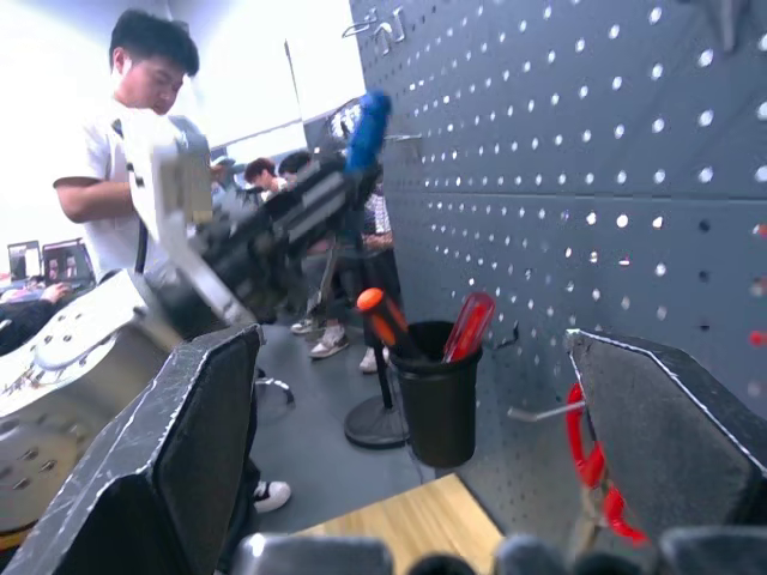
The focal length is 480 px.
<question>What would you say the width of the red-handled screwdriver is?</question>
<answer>2.4 cm</answer>
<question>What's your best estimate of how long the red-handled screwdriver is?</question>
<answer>6.0 cm</answer>
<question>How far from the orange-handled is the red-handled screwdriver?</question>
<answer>6.7 cm</answer>
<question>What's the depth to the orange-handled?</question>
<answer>38.3 cm</answer>
